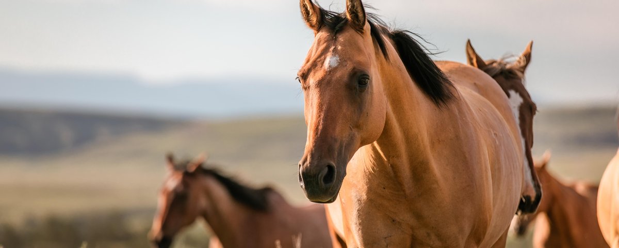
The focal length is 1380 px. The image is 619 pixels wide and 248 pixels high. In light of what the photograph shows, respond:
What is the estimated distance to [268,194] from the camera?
19.2m

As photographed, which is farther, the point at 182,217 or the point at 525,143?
the point at 182,217

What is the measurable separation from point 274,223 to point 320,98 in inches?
488

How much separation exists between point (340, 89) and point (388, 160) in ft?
3.27

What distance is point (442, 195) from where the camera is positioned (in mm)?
6937

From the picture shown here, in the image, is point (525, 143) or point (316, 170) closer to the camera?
point (316, 170)

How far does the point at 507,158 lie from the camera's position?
332 inches

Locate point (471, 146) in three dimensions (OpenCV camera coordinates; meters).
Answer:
(0.85, 0.12, 7.24)

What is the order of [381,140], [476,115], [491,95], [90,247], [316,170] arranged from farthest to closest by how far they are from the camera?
[90,247] → [491,95] → [476,115] → [381,140] → [316,170]

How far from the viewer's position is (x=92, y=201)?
80.0 m

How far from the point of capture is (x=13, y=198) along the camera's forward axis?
78.5m

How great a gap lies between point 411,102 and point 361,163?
0.53 m

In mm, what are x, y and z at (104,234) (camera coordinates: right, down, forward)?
(-5176, 2787, 34906)

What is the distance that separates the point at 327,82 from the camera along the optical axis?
19.5ft

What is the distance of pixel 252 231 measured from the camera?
18.2m

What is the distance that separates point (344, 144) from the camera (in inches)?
231

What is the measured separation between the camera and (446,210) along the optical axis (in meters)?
6.96

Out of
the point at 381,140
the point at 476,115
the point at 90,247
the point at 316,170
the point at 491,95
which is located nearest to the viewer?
the point at 316,170

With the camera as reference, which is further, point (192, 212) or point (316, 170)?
point (192, 212)

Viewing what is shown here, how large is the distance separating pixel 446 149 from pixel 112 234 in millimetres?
28694

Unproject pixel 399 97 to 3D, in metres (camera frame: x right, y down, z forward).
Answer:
(0.44, -0.13, 6.73)

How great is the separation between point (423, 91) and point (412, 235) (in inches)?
30.1

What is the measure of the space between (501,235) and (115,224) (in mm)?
28712
